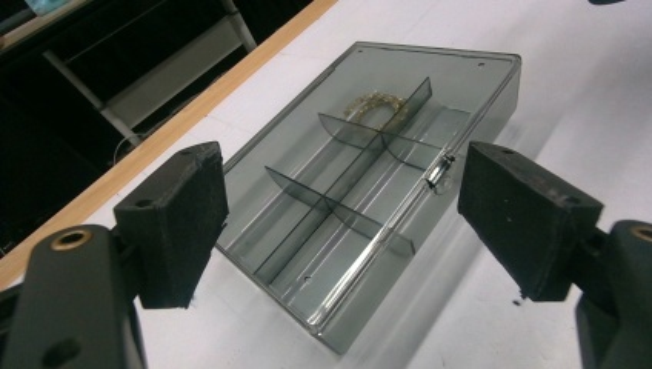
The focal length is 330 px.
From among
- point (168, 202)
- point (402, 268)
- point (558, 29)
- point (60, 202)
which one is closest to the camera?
point (168, 202)

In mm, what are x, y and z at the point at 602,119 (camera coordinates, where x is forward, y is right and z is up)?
(199, 165, 40)

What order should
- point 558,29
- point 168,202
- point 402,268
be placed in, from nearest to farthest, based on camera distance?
point 168,202, point 402,268, point 558,29

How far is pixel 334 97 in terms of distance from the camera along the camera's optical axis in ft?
0.857

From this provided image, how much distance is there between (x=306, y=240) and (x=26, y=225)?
1.858 m

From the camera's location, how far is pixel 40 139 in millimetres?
1262

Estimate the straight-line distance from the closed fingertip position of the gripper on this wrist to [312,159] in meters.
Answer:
0.153

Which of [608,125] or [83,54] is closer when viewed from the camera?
[608,125]

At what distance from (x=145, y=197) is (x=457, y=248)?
0.155 m

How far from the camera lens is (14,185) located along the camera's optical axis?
4.454 ft

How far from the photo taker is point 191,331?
20.0 centimetres

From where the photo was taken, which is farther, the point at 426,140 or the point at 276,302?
the point at 426,140

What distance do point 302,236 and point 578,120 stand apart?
0.183 m

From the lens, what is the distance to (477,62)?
20.3cm

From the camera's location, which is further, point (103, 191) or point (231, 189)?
point (103, 191)

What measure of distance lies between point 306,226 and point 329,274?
3.0cm

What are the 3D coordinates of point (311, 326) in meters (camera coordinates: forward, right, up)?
(0.129, -0.006, -0.055)

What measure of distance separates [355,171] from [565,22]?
0.712 ft

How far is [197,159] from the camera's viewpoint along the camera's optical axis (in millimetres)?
93

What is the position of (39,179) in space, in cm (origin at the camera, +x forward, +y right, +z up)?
(136.6, -118.7, 2.5)

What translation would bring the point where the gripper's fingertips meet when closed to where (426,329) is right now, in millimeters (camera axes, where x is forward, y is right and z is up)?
(50, 43, -73)

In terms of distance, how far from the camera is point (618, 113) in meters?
0.198

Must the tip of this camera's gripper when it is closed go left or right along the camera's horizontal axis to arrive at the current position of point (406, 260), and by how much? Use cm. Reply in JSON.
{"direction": "right", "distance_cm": 3.7}

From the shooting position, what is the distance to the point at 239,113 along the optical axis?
13.76 inches

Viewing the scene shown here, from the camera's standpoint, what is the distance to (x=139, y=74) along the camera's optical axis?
56.49 inches

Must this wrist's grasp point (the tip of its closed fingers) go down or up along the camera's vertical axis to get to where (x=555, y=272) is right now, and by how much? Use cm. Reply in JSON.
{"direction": "down", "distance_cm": 2.4}
